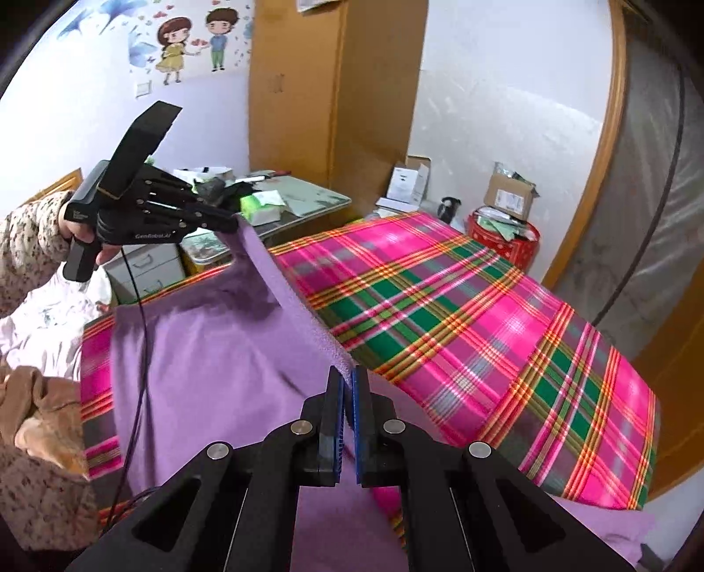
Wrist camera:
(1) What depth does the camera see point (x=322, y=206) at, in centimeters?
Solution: about 89.4 centimeters
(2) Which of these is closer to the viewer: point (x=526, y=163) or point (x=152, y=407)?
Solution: point (x=152, y=407)
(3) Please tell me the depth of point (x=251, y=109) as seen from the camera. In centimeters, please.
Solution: about 127.4 centimeters
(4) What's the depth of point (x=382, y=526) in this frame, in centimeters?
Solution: about 16.7 centimeters
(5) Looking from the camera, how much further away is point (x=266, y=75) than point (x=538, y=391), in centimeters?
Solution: about 75.7 centimeters
